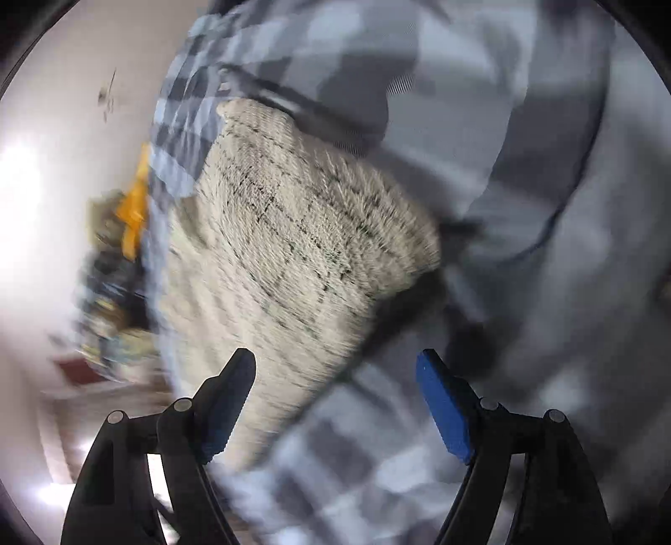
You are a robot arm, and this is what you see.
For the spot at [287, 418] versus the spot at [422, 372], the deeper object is the spot at [287, 418].
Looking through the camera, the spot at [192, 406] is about 7.1 cm away.
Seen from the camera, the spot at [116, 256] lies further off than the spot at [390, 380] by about 121.5 cm.
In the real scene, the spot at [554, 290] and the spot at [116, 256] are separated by 214.6 cm, point to point.
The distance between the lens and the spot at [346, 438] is 18.6 cm.
